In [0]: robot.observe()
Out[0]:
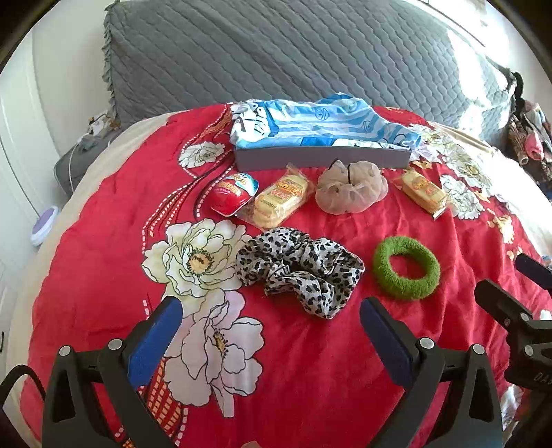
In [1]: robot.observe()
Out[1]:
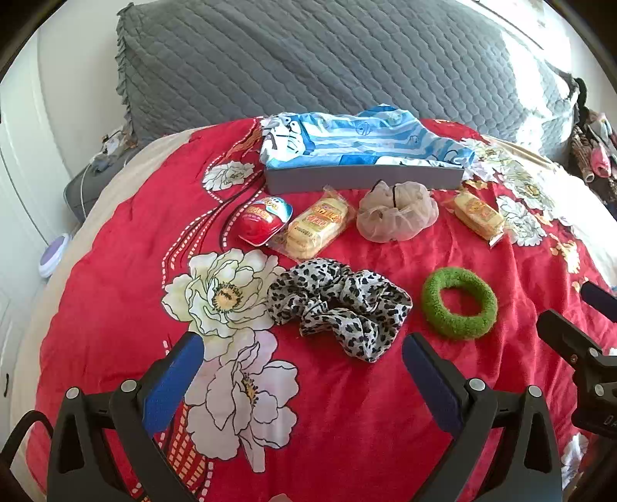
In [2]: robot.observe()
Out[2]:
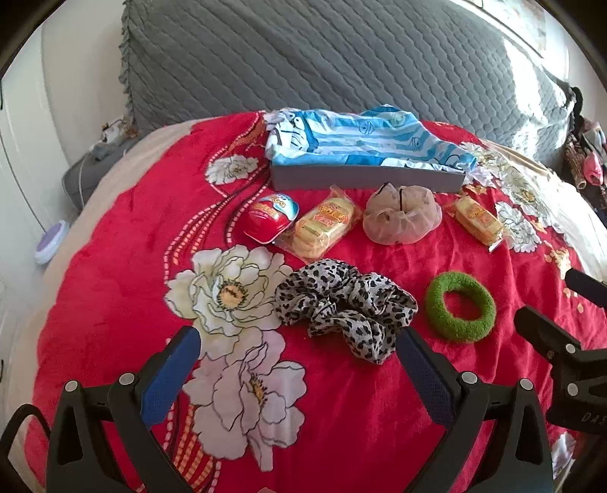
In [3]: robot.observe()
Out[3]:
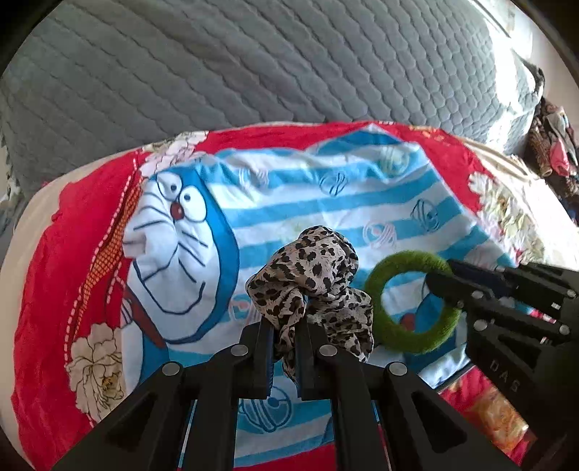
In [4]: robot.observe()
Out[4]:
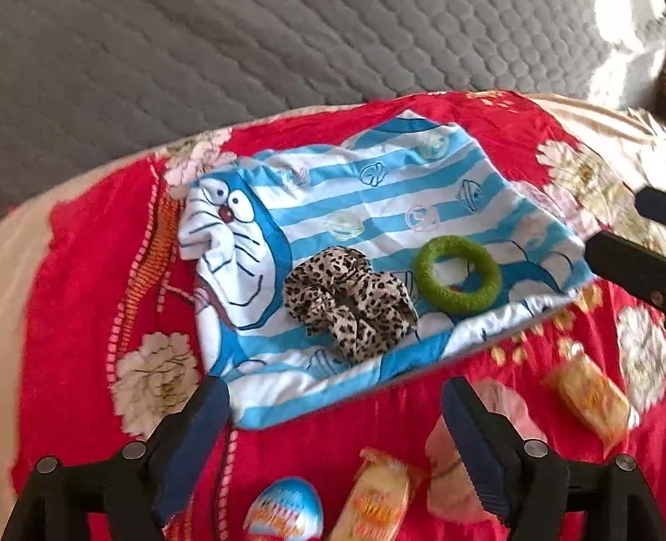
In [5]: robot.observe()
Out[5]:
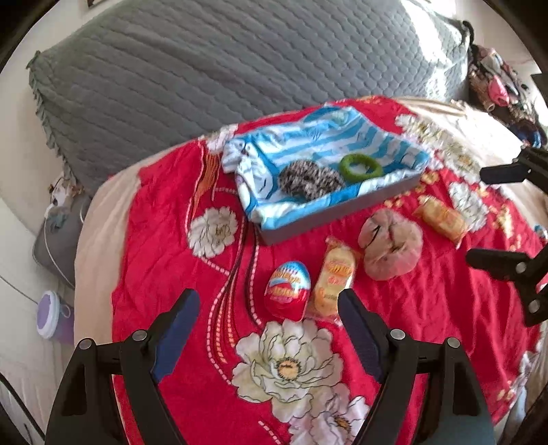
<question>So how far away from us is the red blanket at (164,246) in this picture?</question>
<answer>29.9 centimetres</answer>
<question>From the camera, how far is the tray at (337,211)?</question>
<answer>28.5 centimetres</answer>
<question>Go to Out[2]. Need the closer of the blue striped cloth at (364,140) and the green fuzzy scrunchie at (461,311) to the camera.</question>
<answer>the green fuzzy scrunchie</answer>
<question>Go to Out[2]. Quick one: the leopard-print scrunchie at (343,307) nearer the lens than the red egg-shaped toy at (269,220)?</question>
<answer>yes</answer>
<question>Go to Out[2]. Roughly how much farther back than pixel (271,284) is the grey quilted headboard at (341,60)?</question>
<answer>27.2 centimetres</answer>
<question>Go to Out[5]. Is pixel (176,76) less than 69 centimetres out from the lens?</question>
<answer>yes</answer>
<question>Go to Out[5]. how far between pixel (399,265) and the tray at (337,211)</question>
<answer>11.4 centimetres</answer>
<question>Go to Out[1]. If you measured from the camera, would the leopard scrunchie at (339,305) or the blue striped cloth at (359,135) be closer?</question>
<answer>the leopard scrunchie</answer>
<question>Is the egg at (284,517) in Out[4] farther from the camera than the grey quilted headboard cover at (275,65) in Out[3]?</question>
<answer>no</answer>
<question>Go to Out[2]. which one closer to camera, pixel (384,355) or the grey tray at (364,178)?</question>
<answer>pixel (384,355)</answer>
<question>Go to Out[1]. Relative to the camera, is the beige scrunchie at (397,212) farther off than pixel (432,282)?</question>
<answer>yes</answer>
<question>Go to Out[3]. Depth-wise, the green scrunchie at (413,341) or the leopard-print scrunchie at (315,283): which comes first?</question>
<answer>the leopard-print scrunchie</answer>
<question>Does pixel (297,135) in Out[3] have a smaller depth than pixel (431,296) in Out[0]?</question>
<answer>no</answer>
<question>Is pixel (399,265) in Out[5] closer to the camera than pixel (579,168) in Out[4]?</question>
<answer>yes</answer>
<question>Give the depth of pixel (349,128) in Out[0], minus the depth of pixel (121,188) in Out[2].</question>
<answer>7.2 centimetres</answer>
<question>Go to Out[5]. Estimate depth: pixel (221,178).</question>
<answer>38.3 centimetres</answer>
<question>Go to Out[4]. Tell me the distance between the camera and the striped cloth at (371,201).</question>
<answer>34.2 centimetres</answer>
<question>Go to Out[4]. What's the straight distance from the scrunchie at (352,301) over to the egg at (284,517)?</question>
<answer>16.4 centimetres</answer>
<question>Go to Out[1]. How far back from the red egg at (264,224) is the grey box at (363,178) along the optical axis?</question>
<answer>6.5 centimetres</answer>
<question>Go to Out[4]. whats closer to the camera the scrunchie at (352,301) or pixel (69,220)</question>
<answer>the scrunchie at (352,301)</answer>
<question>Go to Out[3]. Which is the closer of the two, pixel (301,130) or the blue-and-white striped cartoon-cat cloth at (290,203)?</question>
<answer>the blue-and-white striped cartoon-cat cloth at (290,203)</answer>
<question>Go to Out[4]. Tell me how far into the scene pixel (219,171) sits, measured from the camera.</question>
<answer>32.1 centimetres</answer>
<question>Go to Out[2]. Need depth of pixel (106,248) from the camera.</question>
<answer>22.0 centimetres</answer>
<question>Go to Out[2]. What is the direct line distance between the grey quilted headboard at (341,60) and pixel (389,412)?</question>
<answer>77.2 centimetres</answer>
